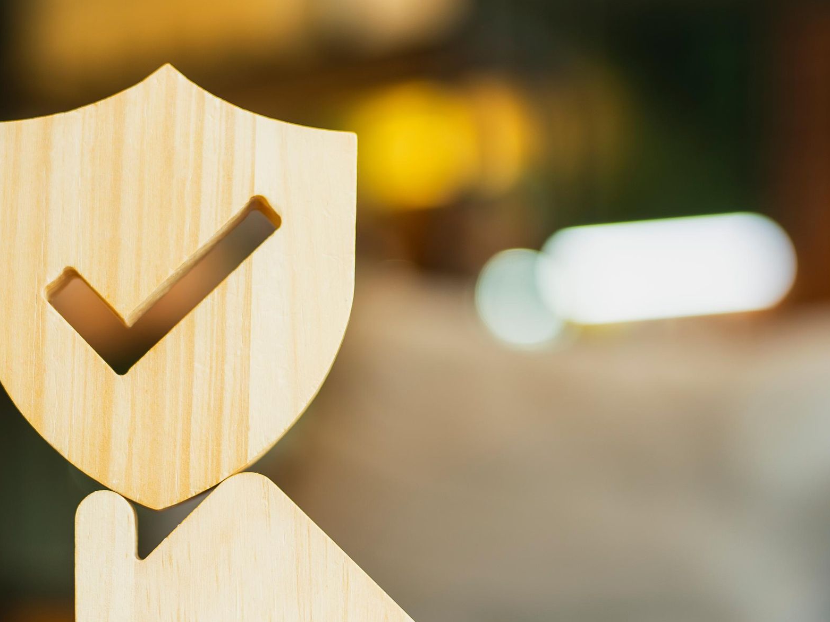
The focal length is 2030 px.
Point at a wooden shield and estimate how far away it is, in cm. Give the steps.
Position in the image: (136, 251)
Edge pixels: (136, 86), (188, 495)
Size in pixels = sqrt((188 - 136)**2 + (495 - 86)**2) = 412 px
Real size ~ 6.6 cm
Depth = focal length * real size / size in pixels = 2030 * 6.6 / 412 = 32.5 cm
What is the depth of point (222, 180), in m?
0.325
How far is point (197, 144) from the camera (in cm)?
32.5
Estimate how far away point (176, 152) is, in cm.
32.5
